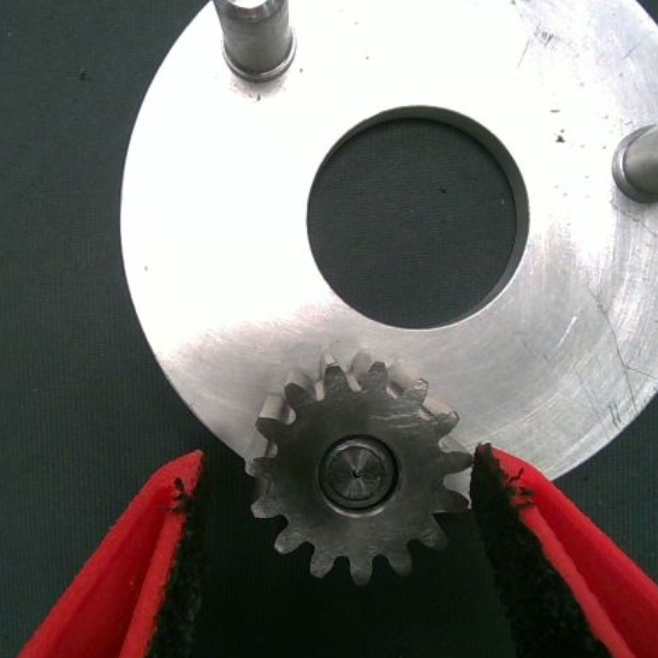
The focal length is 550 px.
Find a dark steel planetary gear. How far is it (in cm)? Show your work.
Location: (355, 464)
Edges: (277, 549), (431, 402)
Apparent size = sqrt((431 - 277)^2 + (549 - 402)^2) = 213 px
Actual size: about 3.7 cm
Distance = focal length * actual size / apparent size = 550 * 3.7 / 213 = 9.6 cm
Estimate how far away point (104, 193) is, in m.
0.128
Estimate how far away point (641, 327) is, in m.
0.121
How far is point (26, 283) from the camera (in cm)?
12.9
